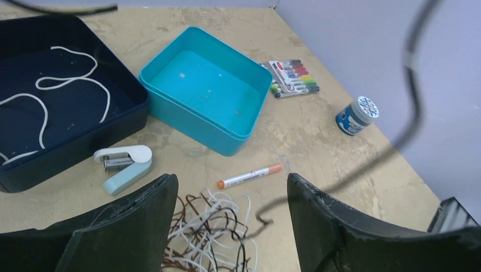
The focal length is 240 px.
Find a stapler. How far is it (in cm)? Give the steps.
Location: (127, 160)
Opposite edges: (120, 147), (132, 183)
Size in pixels = sqrt((132 - 120)^2 + (183 - 147)^2) = 38 px
Real size: about 4.8 cm
Distance = focal length * real size / size in pixels = 240 * 4.8 / 38 = 30.3 cm
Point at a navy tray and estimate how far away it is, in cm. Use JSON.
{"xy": [75, 135], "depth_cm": 26.2}
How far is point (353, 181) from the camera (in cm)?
49.3
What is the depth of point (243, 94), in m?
0.49
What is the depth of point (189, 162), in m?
0.36
